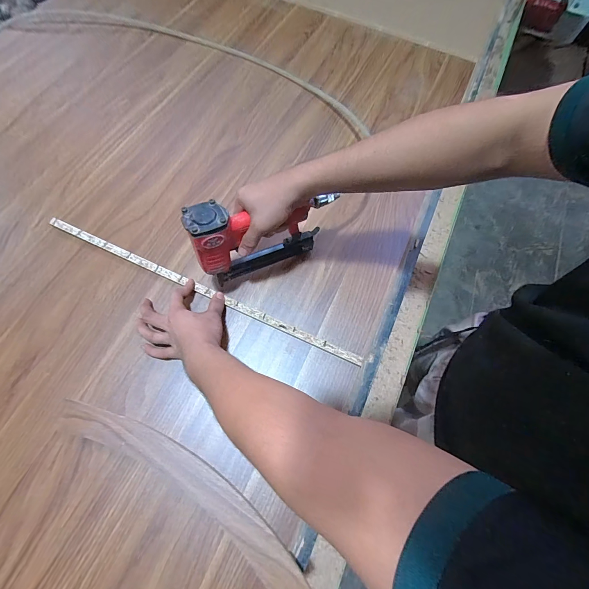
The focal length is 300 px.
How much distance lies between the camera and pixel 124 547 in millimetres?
423

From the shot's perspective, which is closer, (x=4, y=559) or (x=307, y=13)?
(x=4, y=559)

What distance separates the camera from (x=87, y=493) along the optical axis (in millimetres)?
444

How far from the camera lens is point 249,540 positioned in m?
0.425

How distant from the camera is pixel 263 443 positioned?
0.244 meters

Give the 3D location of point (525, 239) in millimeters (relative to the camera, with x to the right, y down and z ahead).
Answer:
(1273, -301, 1662)

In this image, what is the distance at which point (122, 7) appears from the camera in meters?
0.903

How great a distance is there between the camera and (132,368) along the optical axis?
51.1 cm

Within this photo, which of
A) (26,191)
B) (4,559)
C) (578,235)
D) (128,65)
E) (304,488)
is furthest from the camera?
(578,235)

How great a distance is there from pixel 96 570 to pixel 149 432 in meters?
0.178

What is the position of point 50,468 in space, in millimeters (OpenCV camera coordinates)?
(-364, 259, 450)

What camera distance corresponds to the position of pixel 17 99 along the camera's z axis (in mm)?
686

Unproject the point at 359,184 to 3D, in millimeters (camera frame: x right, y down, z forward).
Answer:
(86, -147, 403)

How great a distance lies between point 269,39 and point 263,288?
0.903 m

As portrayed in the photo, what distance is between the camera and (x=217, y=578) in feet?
1.348

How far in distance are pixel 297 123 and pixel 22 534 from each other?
0.923 meters

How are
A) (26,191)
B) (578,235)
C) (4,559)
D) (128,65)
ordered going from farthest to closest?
1. (578,235)
2. (128,65)
3. (26,191)
4. (4,559)

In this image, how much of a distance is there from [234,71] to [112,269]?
2.044ft

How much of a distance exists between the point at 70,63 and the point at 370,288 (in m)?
0.958

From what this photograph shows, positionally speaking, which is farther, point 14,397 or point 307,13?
point 307,13

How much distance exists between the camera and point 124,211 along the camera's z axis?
0.632 meters

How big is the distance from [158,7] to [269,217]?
3.379ft
